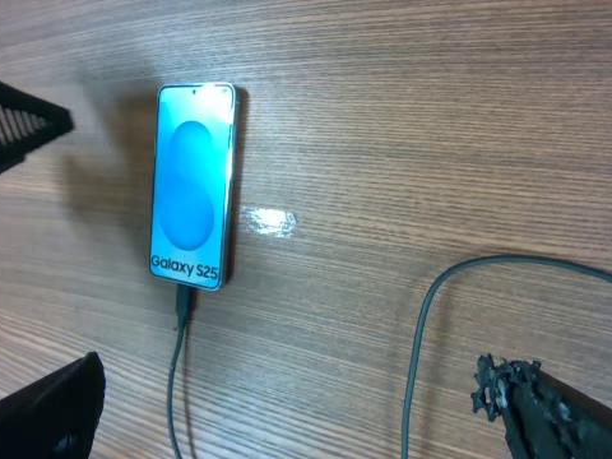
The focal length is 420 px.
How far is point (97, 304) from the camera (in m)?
0.358
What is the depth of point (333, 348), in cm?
27.4
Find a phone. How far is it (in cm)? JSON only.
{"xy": [195, 140], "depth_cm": 29.7}
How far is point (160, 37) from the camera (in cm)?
31.6
